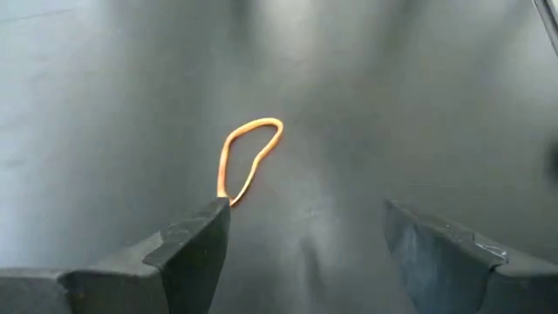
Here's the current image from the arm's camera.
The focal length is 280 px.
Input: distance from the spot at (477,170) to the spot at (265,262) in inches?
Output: 7.3 inches
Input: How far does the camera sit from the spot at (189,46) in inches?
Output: 10.2 inches
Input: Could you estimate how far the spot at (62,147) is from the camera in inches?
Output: 8.7 inches
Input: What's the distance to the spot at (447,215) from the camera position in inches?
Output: 8.4 inches
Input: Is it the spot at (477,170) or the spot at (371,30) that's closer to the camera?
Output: the spot at (477,170)
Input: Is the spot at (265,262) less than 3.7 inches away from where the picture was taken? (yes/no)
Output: no
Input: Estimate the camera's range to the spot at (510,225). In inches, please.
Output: 8.4 inches
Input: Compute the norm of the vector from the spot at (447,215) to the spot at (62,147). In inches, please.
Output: 12.0 inches
